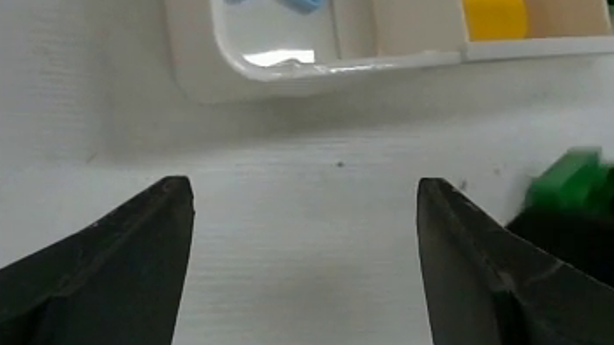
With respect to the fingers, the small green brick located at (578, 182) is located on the right.
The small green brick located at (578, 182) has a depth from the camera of 194 mm.
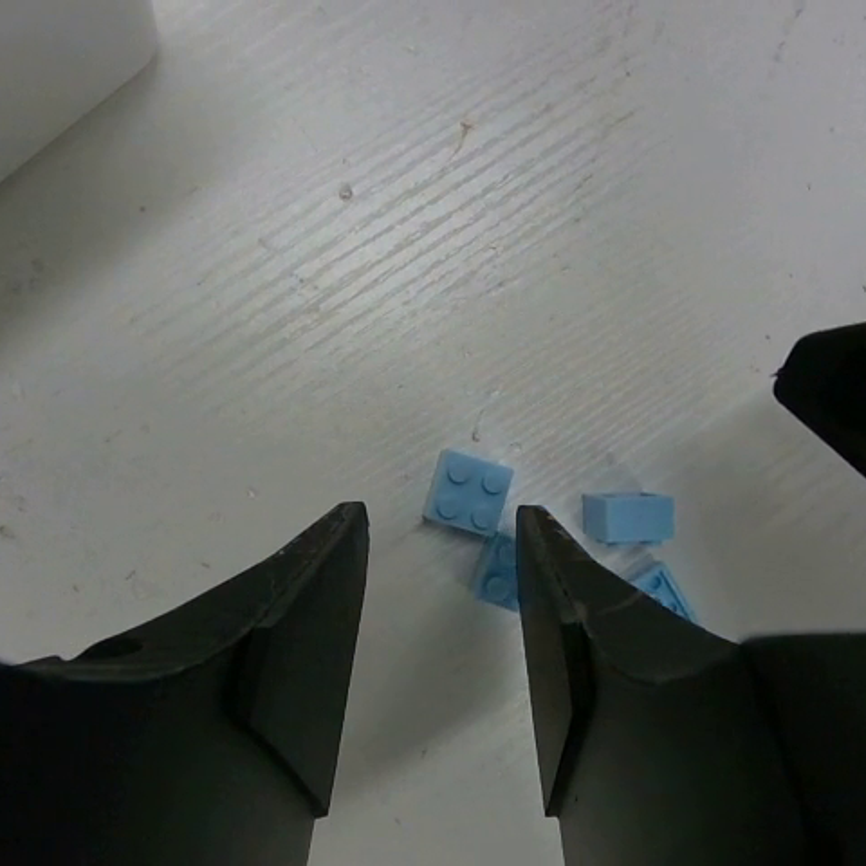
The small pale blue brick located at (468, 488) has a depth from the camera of 157 mm.
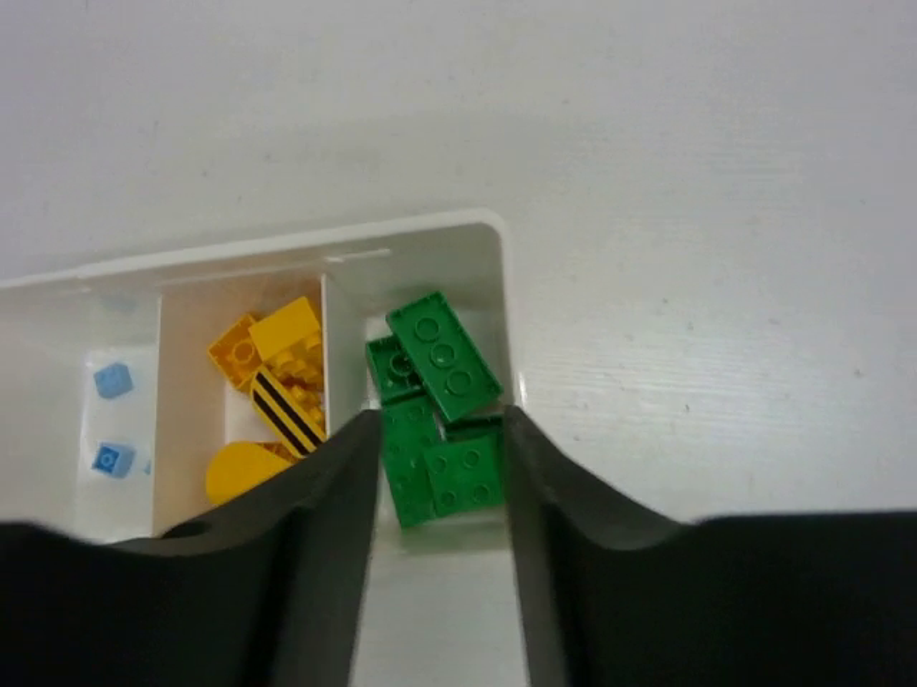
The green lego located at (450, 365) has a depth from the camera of 285 mm.
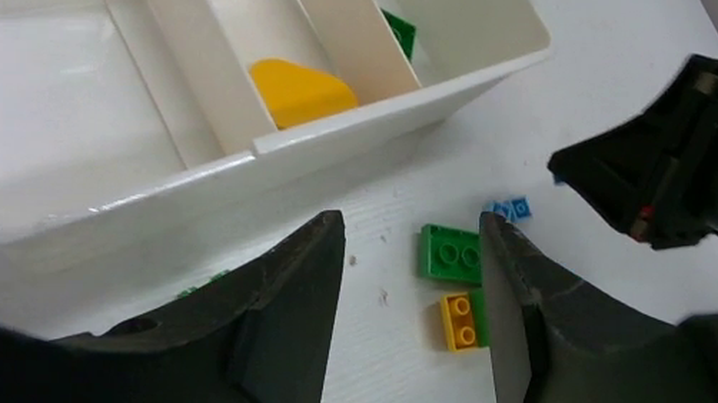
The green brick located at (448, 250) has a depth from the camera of 338 mm.
